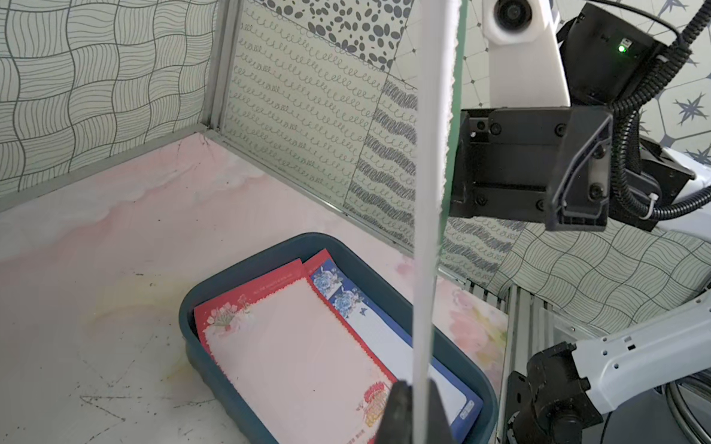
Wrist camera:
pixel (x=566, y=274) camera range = 74.8 cm.
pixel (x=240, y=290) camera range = 56.3 cm.
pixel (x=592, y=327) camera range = 77.7 cm.
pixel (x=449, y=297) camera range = 72.7 cm.
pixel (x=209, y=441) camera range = 46.5 cm.
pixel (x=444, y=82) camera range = 5.8 cm.
